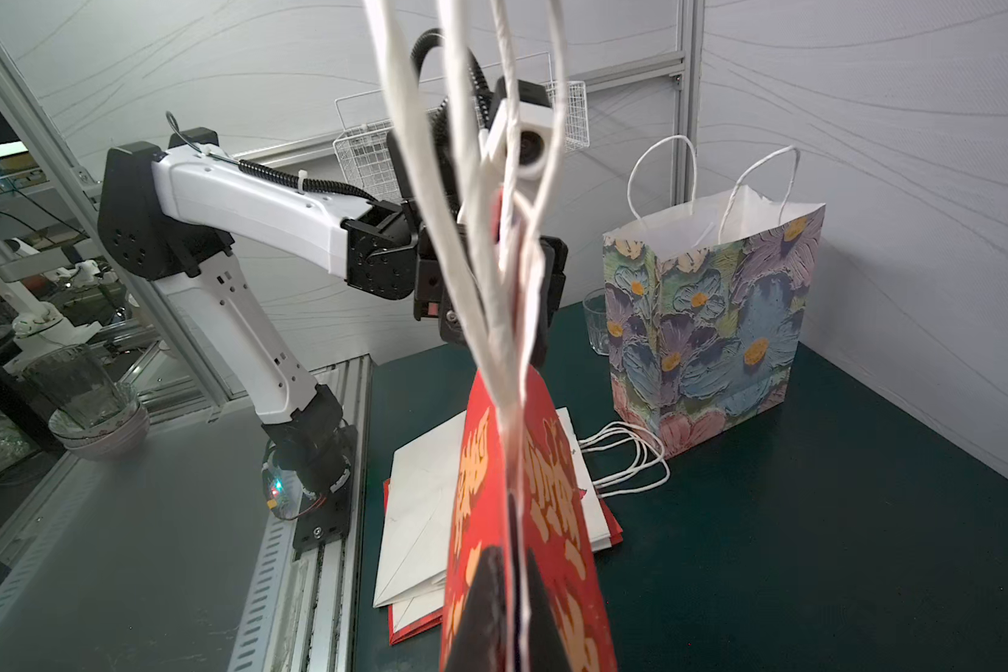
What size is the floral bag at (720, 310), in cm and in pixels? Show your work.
Physical size ~ 29.7 cm
Edges: (670, 207), (769, 408)
Apparent size = sqrt((769 - 670)**2 + (408 - 207)**2) = 224 px
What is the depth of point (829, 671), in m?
0.357
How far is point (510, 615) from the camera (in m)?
0.071
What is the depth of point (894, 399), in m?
0.576
